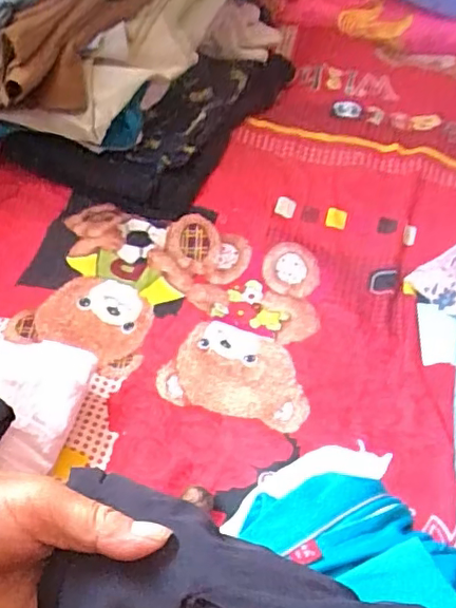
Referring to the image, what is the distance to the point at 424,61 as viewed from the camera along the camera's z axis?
3.372 ft

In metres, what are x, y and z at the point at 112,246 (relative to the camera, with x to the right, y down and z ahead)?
(-0.134, -0.057, 0.705)

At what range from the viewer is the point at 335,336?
2.202ft

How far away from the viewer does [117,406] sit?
57.7 centimetres

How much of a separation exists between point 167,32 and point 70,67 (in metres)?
0.120

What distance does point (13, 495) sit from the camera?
9.07 inches

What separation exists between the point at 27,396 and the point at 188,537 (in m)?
0.295

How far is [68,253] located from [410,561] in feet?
1.574

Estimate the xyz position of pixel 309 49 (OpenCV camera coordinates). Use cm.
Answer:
(10.3, -34.0, 100.7)

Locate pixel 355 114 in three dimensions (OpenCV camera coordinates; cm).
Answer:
(15.5, -22.8, 91.3)

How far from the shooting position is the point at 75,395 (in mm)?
516

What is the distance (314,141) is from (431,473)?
18.62 inches

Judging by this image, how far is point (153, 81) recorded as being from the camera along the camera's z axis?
0.745 metres

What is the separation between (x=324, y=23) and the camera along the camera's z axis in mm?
1011

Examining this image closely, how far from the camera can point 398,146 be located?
875 mm

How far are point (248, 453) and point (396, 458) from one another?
0.136m

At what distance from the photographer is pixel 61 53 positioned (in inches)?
26.91
